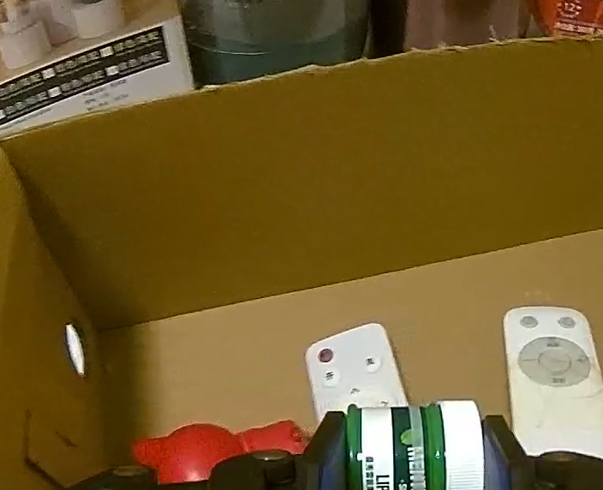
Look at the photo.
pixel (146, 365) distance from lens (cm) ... 30
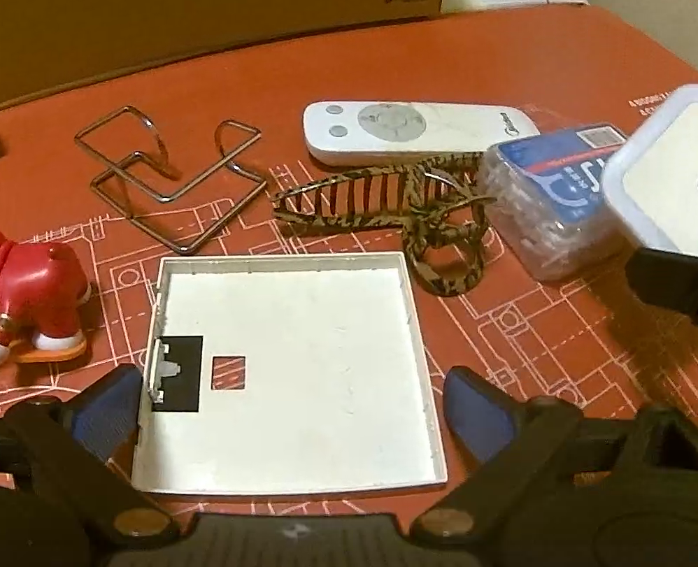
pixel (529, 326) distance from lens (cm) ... 18
